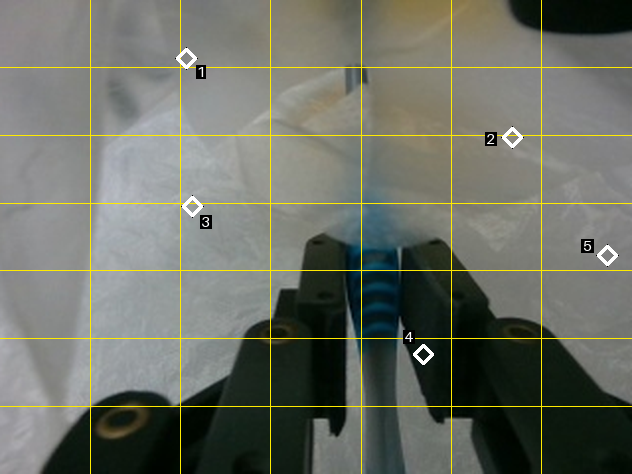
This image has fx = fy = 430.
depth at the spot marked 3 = 196 millimeters
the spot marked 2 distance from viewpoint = 200 millimeters
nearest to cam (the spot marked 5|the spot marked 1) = The spot marked 5
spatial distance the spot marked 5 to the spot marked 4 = 140 millimeters
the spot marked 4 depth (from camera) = 79 millimeters
